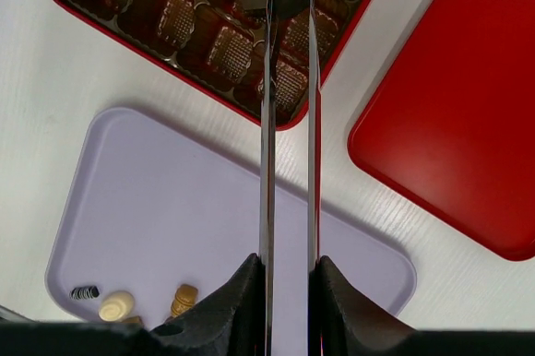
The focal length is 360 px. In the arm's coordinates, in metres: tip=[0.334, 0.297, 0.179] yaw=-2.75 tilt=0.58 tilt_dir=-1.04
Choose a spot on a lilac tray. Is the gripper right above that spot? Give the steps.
Lilac tray: pixel (160, 214)
Spot straight below the gripper: (311, 184)
Error right in the picture: about -0.135 m
Error up in the picture: about -0.031 m
Picture right, in the arm's axes = (cos(yaw), sin(yaw)) = (cos(-2.75), sin(-2.75)) = (-0.924, -0.382)
Picture up, in the arm's axes = (-sin(yaw), cos(yaw)) = (0.382, -0.924)
Move = error right * picture right + error up * picture up = -0.135 * (-0.924, -0.382) + (-0.031) * (0.382, -0.924) = (0.113, 0.080) m
New position = tip + move = (0.334, 0.297) + (0.113, 0.080) = (0.447, 0.377) m
Length of the move = sqrt(0.113^2 + 0.080^2) = 0.138 m
Lined up (within 0.02 m)? 0.138 >= 0.02, so no
